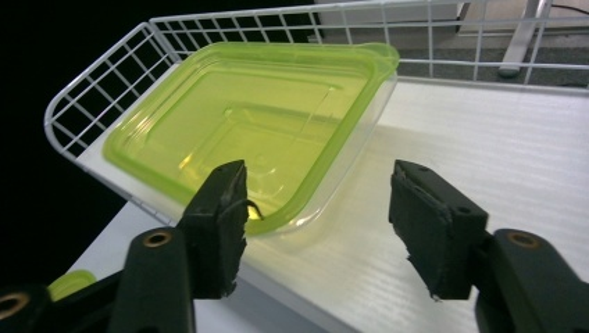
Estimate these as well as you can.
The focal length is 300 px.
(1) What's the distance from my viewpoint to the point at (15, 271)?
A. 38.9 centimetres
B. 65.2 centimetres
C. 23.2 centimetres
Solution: B. 65.2 centimetres
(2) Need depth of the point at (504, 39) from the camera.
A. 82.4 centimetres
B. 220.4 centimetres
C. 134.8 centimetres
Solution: C. 134.8 centimetres
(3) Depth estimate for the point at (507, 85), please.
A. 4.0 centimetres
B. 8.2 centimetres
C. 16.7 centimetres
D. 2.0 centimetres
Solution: C. 16.7 centimetres
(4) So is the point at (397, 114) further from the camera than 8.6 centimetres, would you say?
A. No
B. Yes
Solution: B. Yes
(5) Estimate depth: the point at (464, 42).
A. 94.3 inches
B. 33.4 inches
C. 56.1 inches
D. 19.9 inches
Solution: C. 56.1 inches
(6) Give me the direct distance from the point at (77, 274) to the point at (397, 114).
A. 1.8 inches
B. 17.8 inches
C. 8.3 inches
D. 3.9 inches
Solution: B. 17.8 inches
